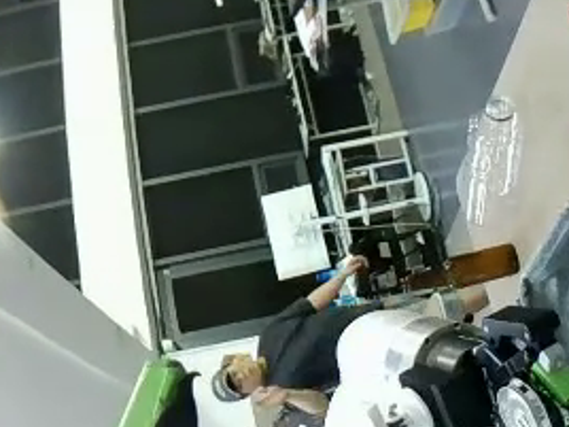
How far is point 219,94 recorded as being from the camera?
6.073 metres

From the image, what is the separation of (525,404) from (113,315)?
5.334m

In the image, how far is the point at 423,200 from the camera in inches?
195.67

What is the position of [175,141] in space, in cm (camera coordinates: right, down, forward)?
(-87.2, -56.2, 604.7)

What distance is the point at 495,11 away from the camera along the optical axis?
10.491ft

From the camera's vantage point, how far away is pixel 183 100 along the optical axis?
6.099 m

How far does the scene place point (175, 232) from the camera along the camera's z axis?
233.43 inches

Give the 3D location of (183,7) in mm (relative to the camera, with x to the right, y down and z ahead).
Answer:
(-866, -1700, 6240)

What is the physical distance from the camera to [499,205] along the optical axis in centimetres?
123.2

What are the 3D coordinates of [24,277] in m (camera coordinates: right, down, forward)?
(-1.320, 0.331, 3.751)

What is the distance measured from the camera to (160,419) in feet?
0.410

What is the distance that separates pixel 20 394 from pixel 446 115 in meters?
2.720

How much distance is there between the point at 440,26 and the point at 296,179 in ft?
6.891

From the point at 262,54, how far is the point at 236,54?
220 millimetres

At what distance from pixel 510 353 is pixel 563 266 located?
0.397 meters

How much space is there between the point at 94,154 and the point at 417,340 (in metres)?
5.556

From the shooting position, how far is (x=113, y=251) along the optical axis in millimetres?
5726

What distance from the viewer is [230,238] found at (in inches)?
231.28
